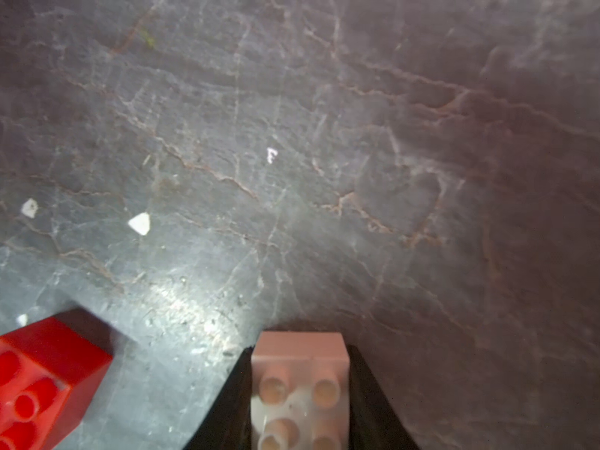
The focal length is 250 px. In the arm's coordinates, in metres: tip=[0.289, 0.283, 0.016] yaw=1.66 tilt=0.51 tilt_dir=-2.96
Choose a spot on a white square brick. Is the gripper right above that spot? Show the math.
White square brick: pixel (299, 374)
Where the gripper would land: (295, 364)
Error right in the image ~ 0.002 m
Error up in the image ~ 0.004 m
Image right, in the arm's axes = (cos(yaw), sin(yaw)) = (cos(1.66), sin(1.66)) = (-0.089, 0.996)
Image up, in the arm's axes = (-sin(yaw), cos(yaw)) = (-0.996, -0.089)
Move = error right * image right + error up * image up = 0.002 * (-0.089, 0.996) + 0.004 * (-0.996, -0.089) = (-0.004, 0.002) m
New position = tip + move = (0.289, 0.283) + (-0.004, 0.002) = (0.285, 0.285) m
Length of the move = sqrt((-0.004)**2 + 0.002**2) = 0.004 m
Lined up (within 0.02 m)? 0.004 < 0.02, so yes
